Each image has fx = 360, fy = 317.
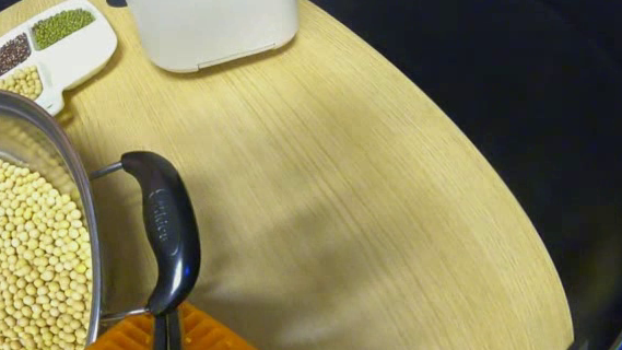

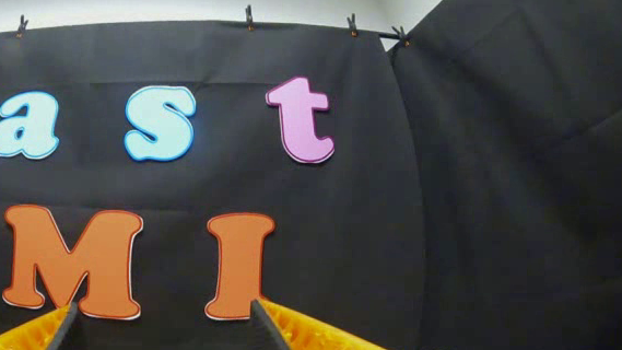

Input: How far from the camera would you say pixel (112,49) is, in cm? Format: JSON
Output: {"value_cm": 87.1}
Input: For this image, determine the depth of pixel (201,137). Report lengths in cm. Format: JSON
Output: {"value_cm": 84.8}
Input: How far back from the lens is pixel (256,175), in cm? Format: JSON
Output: {"value_cm": 86.2}
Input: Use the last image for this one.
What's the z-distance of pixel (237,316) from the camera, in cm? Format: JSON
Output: {"value_cm": 74.8}
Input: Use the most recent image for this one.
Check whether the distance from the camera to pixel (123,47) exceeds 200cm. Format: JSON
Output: {"value": false}
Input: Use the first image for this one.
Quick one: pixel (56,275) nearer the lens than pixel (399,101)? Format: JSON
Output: {"value": true}
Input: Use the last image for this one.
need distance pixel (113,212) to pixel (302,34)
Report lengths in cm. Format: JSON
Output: {"value_cm": 83.4}
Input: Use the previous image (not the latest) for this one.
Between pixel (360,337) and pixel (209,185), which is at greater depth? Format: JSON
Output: {"value": "pixel (209,185)"}
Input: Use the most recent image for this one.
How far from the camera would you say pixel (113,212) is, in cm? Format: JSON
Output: {"value_cm": 71.3}
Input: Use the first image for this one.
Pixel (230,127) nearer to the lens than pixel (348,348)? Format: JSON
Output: {"value": false}
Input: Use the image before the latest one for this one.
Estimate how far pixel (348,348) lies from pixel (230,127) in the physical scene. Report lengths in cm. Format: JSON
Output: {"value_cm": 18.7}
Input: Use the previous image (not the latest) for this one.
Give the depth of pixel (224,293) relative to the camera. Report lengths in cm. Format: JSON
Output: {"value_cm": 19.5}
